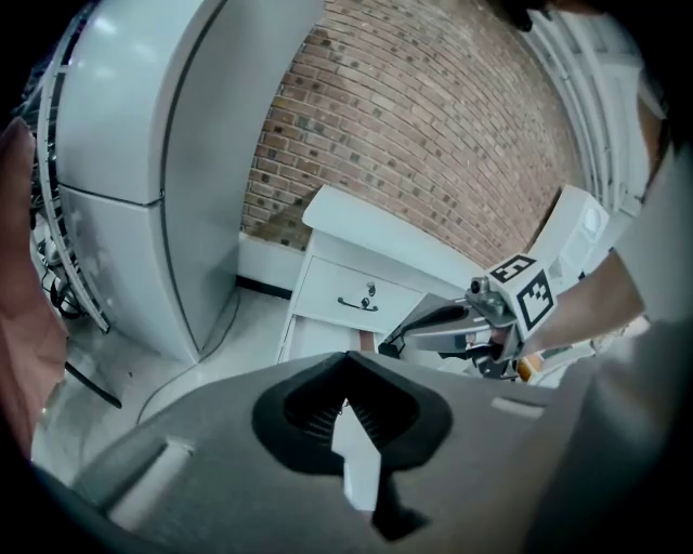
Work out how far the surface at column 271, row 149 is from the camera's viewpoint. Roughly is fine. 24 inches from the camera.
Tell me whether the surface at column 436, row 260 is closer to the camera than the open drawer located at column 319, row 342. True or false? True
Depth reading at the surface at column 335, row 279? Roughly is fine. Depth: 15 inches.
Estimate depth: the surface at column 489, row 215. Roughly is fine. I'd say 35 inches.
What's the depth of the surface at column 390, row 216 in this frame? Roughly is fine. 28 inches from the camera.
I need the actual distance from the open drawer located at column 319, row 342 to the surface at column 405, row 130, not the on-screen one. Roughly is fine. Roughly 39 inches in a straight line.
